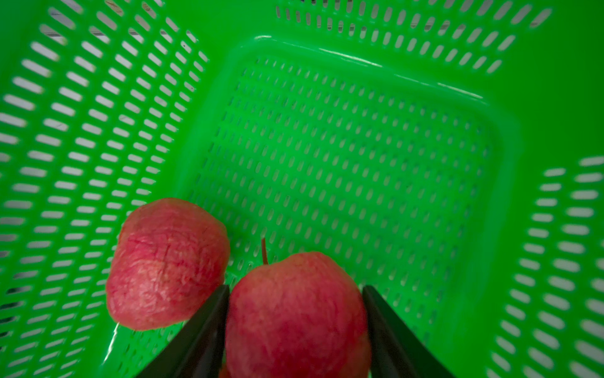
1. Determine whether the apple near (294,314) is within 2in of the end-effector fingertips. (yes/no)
yes
